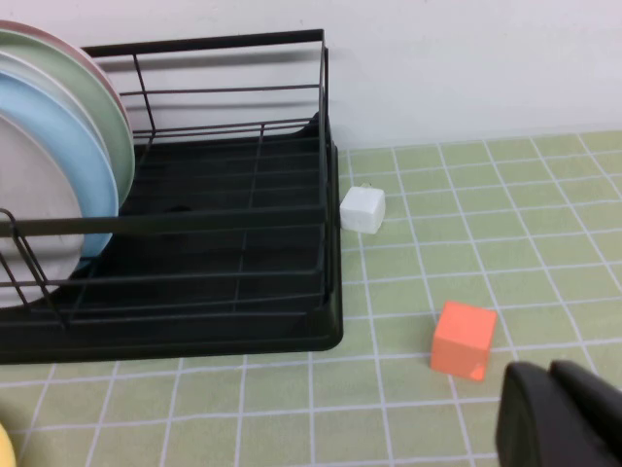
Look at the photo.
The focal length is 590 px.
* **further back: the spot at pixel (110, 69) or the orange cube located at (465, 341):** spot at pixel (110, 69)
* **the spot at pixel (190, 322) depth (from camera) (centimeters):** 46.9
